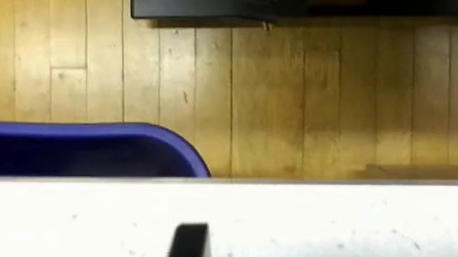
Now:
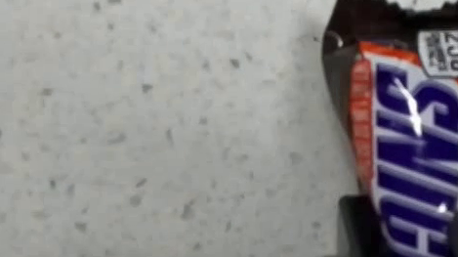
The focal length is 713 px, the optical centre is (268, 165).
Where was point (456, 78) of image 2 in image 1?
out of view
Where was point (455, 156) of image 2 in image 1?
out of view
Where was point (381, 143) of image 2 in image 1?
out of view
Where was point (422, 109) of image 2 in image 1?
out of view
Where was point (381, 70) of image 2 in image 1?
out of view
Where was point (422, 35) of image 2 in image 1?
out of view
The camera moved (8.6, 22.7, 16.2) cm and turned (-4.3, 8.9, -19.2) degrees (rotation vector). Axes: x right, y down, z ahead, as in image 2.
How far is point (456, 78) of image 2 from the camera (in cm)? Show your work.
In image 1: out of view, so can't triangulate
Estimated depth ≈ 14.7 cm
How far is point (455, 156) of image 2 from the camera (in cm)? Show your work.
In image 1: out of view, so can't triangulate
Estimated depth ≈ 14.7 cm
